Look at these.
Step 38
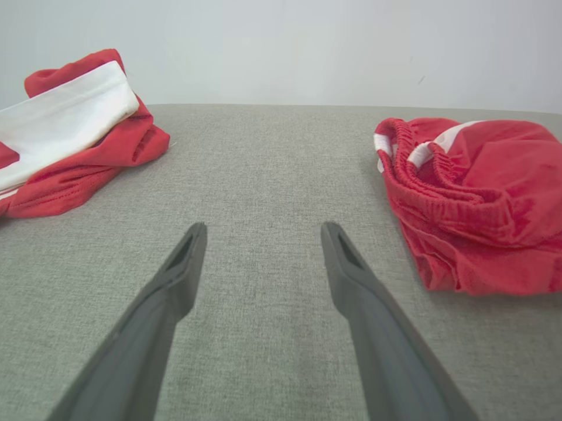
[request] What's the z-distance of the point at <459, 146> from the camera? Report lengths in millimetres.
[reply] 215 millimetres
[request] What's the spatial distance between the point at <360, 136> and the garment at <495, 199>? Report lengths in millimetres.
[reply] 173 millimetres
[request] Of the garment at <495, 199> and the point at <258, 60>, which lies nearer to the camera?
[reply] the garment at <495, 199>
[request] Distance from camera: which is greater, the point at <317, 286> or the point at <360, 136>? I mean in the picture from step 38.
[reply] the point at <360, 136>
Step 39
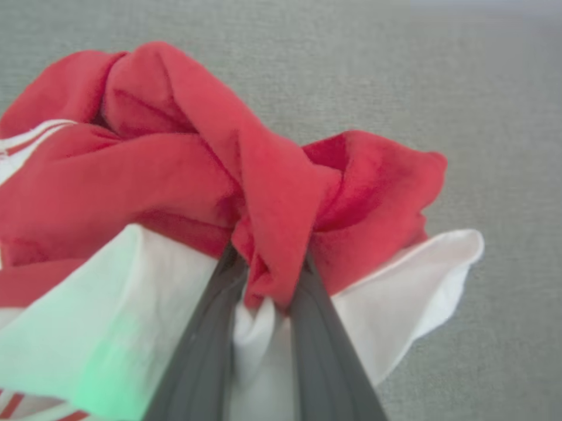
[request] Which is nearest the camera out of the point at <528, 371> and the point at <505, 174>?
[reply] the point at <528, 371>
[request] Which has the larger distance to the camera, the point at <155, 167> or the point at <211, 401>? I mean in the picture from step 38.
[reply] the point at <155, 167>
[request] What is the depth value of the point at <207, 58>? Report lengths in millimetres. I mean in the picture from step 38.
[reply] 558 millimetres
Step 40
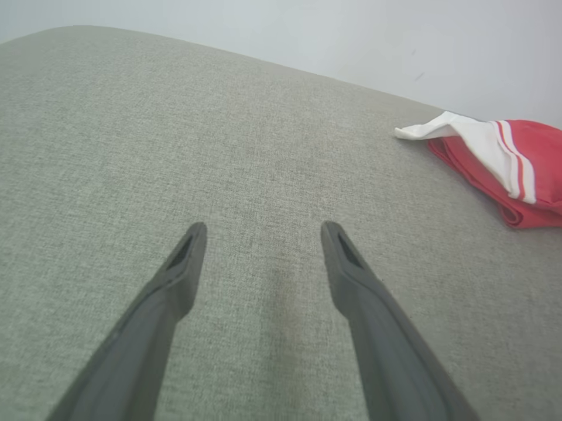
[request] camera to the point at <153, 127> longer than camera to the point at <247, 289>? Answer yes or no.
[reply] yes
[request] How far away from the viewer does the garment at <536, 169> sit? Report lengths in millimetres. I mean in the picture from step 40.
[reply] 231 millimetres
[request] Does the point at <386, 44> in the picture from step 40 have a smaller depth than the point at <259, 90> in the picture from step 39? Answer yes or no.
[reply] no
